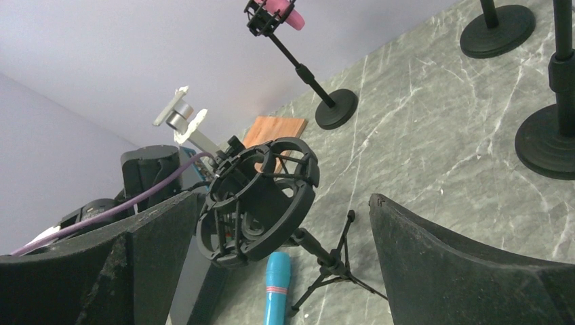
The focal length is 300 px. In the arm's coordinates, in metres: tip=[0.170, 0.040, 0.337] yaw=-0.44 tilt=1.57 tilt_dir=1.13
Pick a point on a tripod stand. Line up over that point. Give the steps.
Tripod stand: at (336, 267)
Where the gripper would land: (466, 315)
Error right in the image ≈ -0.128 m
Error up in the image ≈ 0.067 m
Image right, in the arm's axes = (cos(yaw), sin(yaw)) = (cos(-0.44), sin(-0.44)) = (0.905, -0.426)
Image up, in the arm's axes = (-sin(yaw), cos(yaw)) = (0.426, 0.905)
Move = error right × image right + error up × image up = -0.128 × (0.905, -0.426) + 0.067 × (0.426, 0.905) = (-0.087, 0.115) m
Goal = tip + move = (0.170, 0.040) + (-0.087, 0.115) = (0.083, 0.155) m
Length of the move = √((-0.087)² + 0.115²) = 0.144 m
Lined up to begin with (within 0.02 m)? 0.144 ≥ 0.02, so no
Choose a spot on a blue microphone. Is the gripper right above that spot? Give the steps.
Blue microphone: at (278, 271)
Where the gripper would land: (466, 315)
Error right in the image ≈ -0.264 m
Error up in the image ≈ 0.100 m
Image right, in the arm's axes = (cos(yaw), sin(yaw)) = (cos(-0.44), sin(-0.44)) = (0.905, -0.426)
Image up, in the arm's axes = (-sin(yaw), cos(yaw)) = (0.426, 0.905)
Move = error right × image right + error up × image up = -0.264 × (0.905, -0.426) + 0.100 × (0.426, 0.905) = (-0.196, 0.203) m
Goal = tip + move = (0.170, 0.040) + (-0.196, 0.203) = (-0.026, 0.243) m
Length of the move = √((-0.196)² + 0.203²) = 0.282 m
Lined up (within 0.02 m)? 0.282 ≥ 0.02, so no
